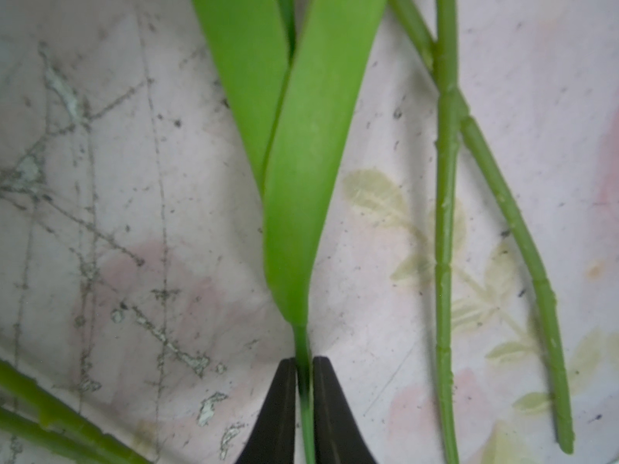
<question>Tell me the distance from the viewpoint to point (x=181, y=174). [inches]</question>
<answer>3.1</answer>
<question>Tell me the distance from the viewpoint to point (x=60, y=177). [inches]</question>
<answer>2.9</answer>
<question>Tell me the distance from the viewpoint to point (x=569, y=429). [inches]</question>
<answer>5.3</answer>
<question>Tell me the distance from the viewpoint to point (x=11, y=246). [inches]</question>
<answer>3.1</answer>
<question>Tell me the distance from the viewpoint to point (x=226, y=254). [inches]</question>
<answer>3.4</answer>
